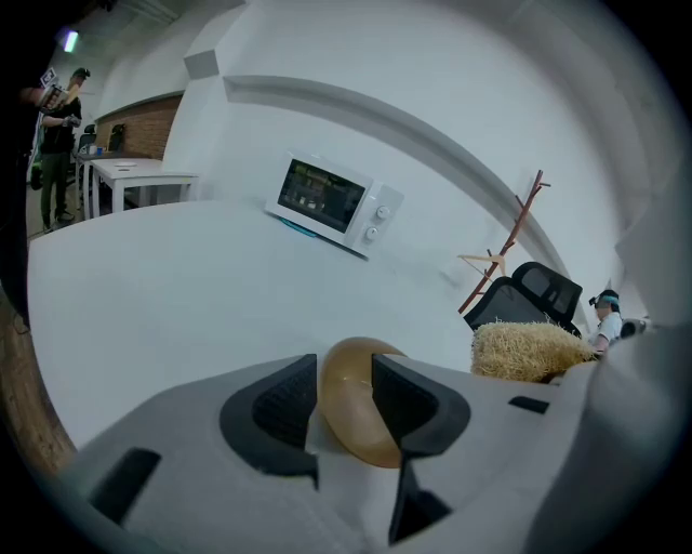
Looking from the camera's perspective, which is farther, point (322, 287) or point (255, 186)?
point (255, 186)

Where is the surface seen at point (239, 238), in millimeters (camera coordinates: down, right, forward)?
(-83, -233, 313)

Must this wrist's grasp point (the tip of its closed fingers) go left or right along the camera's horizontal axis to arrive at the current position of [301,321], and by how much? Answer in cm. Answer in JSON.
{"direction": "left", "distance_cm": 6.8}

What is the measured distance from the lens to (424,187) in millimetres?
841

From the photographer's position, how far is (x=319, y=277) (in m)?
0.326

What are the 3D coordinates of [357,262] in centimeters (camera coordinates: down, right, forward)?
(-4.6, 3.3, 51.1)

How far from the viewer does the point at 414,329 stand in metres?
0.313

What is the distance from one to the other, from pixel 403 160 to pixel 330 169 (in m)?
0.609

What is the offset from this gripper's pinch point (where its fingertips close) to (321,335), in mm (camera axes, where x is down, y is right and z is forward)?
(22, -40, 90)

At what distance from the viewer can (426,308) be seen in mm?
437

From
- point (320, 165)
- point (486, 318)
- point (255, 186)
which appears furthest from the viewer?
point (255, 186)

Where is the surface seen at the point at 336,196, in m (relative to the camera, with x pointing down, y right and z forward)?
(-0.256, -0.032, 0.488)

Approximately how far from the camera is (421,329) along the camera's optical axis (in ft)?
1.061

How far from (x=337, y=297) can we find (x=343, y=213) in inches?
12.64

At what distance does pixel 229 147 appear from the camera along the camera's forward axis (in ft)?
2.706

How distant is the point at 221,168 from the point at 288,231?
1.055m

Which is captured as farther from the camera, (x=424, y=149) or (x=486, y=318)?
(x=424, y=149)

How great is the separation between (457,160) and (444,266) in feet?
2.245

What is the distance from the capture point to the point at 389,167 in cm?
82.2

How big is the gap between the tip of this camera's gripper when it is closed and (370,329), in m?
0.149

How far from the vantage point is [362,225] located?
507 millimetres

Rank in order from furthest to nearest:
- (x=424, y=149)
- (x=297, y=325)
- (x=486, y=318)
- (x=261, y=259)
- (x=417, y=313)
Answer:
(x=424, y=149) > (x=486, y=318) > (x=417, y=313) > (x=261, y=259) > (x=297, y=325)

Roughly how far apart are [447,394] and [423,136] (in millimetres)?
1159

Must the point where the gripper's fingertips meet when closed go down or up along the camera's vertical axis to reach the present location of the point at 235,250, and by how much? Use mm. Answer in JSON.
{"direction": "up", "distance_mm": 103}

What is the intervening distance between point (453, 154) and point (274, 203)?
101.1cm

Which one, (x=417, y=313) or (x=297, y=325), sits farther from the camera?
(x=417, y=313)

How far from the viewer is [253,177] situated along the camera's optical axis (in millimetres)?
903
